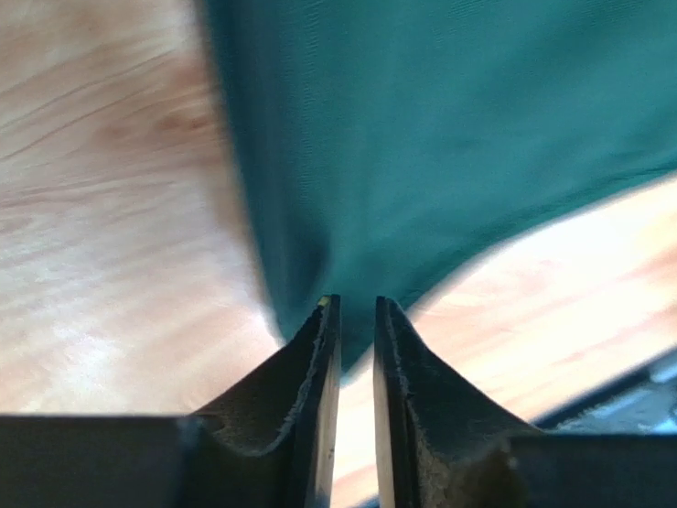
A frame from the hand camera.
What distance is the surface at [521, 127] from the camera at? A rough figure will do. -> 176 mm.
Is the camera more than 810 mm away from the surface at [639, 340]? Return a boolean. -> False
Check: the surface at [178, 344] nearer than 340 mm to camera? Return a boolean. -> True
